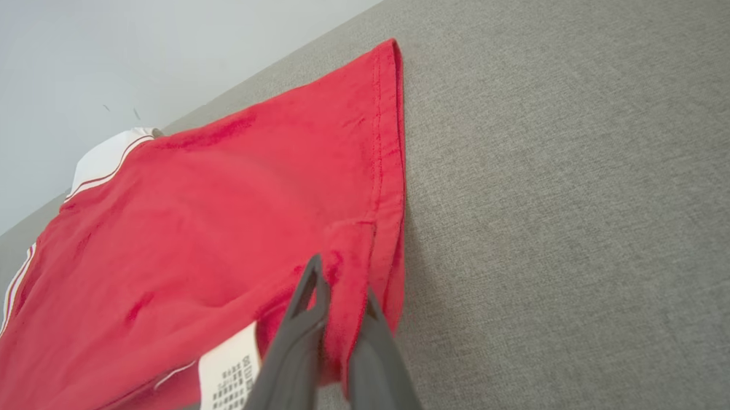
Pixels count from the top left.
Which is nearest the camera out of the point at (217, 100) and the point at (530, 278)?
Answer:
the point at (530, 278)
How much distance separates the camera from the shirt seen at (208, 256)? Roughly is fine.
Answer:
~0.21 m
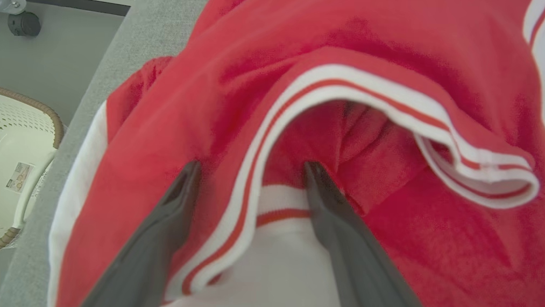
Which is nearest the camera out of the point at (126, 79) and the point at (8, 57)?
Answer:
the point at (126, 79)
How much distance separates the camera from the point at (98, 45)? Roughly is fine.
Answer:
~0.57 m
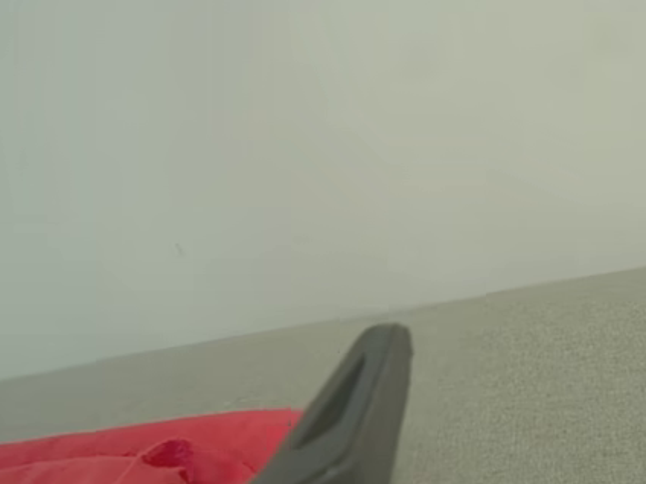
How much distance separates the camera from the point at (131, 23)? Roughly is fine.
Answer:
~0.67 m
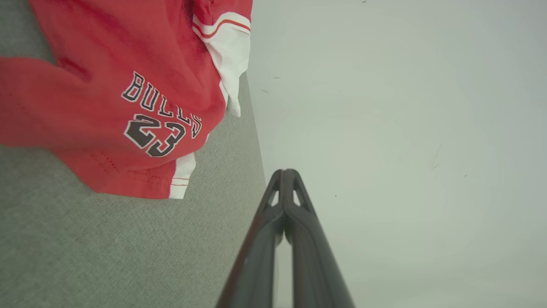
How much distance separates the camera from the point at (176, 133)? Roughly is fine.
Answer:
~0.16 m
